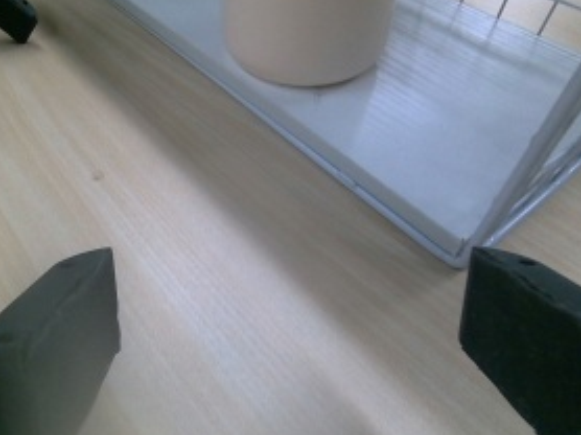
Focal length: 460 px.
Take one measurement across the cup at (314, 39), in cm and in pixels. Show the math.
Actual size: about 7.5 cm
Edge pixels: (226, 39), (385, 39)
Size in the image = 385 - 226 = 159 px
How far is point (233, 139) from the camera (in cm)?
22.1
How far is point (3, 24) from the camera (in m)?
0.266
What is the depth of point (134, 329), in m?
0.161
